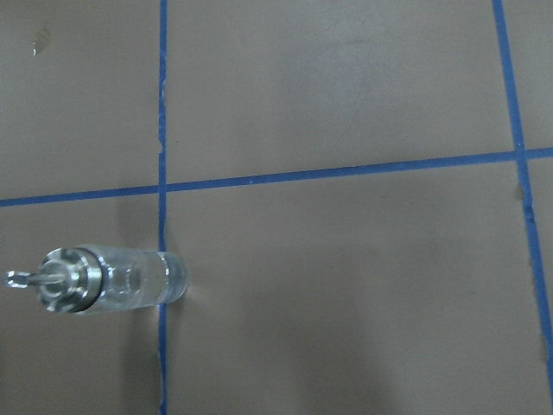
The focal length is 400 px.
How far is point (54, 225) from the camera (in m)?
0.519
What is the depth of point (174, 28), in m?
0.522
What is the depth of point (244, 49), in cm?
49.7
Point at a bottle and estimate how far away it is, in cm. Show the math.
Pixel: (85, 278)
Opposite edges: (95, 245), (95, 312)
Apparent size = 312 - 245 = 67 px
Physical size ≈ 5.7 cm
Depth = focal length * physical size / apparent size = 400 * 5.7 / 67 = 34.0 cm
